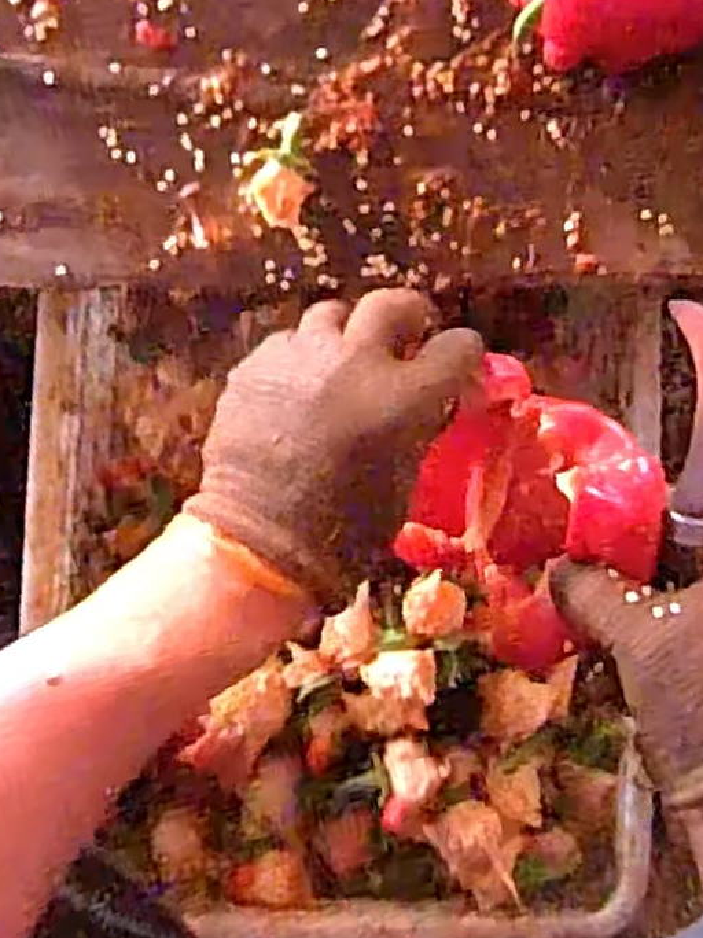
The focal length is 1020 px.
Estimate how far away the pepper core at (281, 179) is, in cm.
53.6
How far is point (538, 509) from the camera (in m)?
0.406
